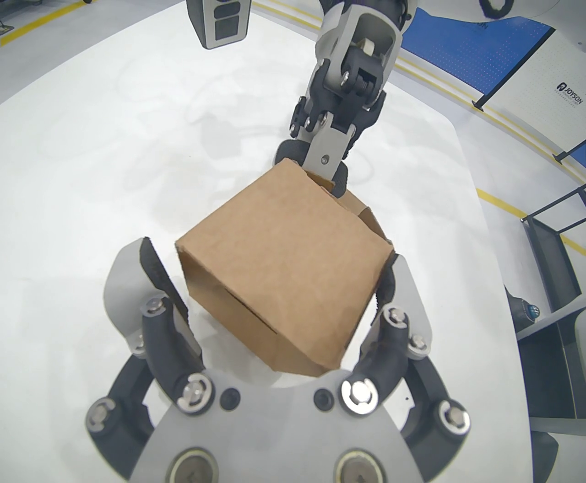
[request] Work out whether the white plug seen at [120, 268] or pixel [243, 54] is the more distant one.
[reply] This image doesn't seem to have a white plug in it.
[request] Work out how far the blue dotted panel seen at [476, 50] is from pixel [412, 91]. In cm, please. Round it.
[reply] ~88 centimeters
[request] Depth comparison between pixel [304, 254] and pixel [289, 64]: which is farther?
[reply] Pixel [289, 64] is the more distant one.
